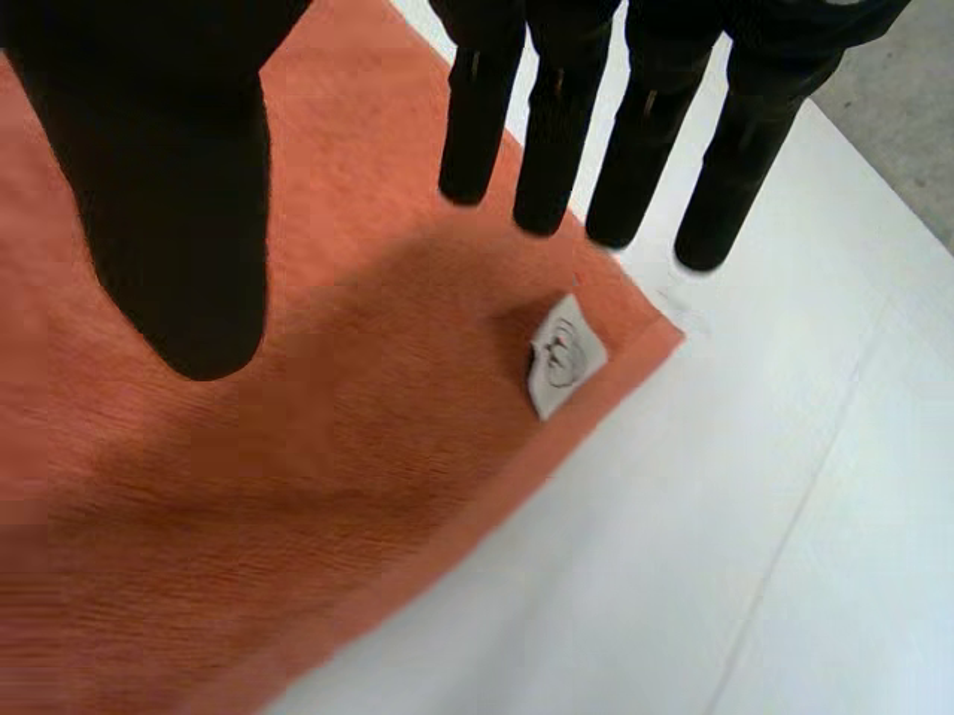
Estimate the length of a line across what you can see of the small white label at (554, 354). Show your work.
Real size ≈ 2.8 cm
Opposite edges: (535, 335), (582, 383)
Size in pixels = √((582 − 535)² + (383 − 335)²) = 67 px
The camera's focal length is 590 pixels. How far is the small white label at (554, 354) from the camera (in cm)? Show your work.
Depth = focal length × real size ÷ size in pixels = 590 × 2.8 ÷ 67 = 24.7 cm
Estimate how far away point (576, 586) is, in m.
0.202
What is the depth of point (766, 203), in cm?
38.9
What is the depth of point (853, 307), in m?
0.386
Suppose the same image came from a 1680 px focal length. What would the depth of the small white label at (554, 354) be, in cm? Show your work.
Depth = focal length × real size ÷ size in pixels = 1680 × 2.8 ÷ 67 = 70.2 cm
